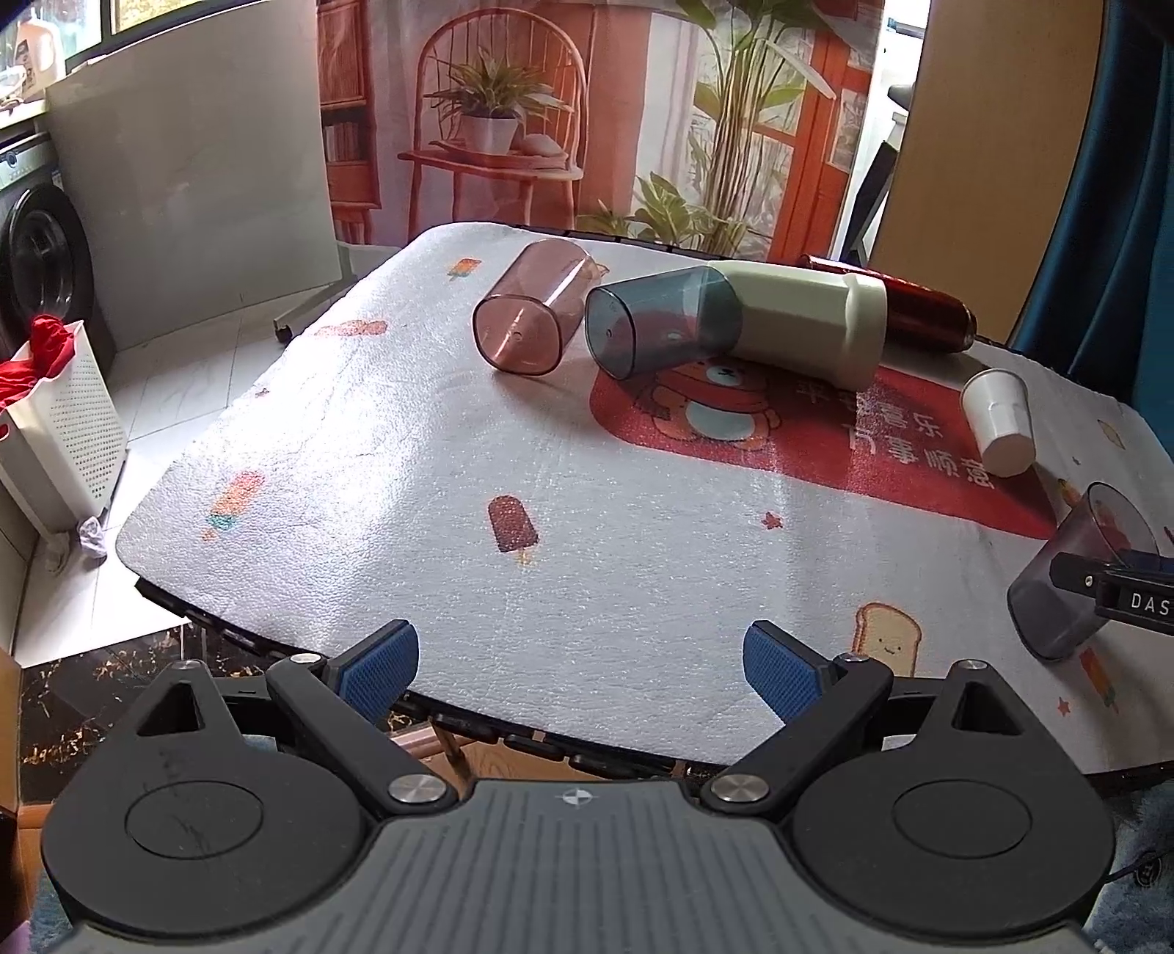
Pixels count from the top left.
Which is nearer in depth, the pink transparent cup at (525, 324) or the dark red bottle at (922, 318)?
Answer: the pink transparent cup
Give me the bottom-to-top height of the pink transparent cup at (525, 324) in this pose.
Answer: 6.4 cm
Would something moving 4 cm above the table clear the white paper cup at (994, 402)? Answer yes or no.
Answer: no
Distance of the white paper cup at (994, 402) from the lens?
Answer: 32.3 cm
